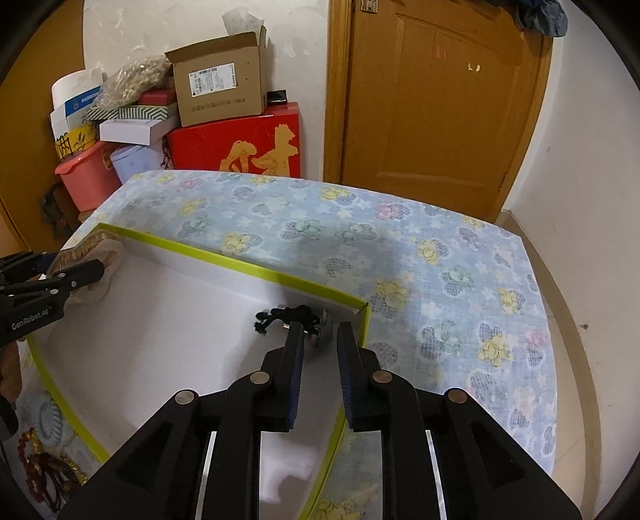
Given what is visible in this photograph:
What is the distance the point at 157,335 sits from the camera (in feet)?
0.481

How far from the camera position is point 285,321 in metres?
0.145

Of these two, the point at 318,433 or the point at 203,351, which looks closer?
the point at 318,433

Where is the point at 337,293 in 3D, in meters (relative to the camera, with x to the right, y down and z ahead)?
(0.010, 0.014, 0.138)

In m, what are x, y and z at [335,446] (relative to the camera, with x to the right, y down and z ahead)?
(0.007, 0.077, 0.086)

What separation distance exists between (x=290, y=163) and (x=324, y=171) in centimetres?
22.0

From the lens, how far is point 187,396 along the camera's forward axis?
63 millimetres

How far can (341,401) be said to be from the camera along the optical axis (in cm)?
12.7

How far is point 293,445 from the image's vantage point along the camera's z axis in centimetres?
11.0

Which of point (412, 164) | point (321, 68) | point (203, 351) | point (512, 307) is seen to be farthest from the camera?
point (412, 164)

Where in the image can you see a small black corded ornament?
(288, 316)

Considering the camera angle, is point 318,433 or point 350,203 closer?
point 318,433

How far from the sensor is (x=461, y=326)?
0.158 metres

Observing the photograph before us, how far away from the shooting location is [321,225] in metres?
0.225

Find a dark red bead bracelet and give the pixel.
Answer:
(44, 468)

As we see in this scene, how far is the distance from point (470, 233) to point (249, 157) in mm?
638

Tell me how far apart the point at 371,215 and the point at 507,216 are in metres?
1.250

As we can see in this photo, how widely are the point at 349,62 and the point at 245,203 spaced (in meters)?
0.671

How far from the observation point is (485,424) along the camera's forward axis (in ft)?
0.158
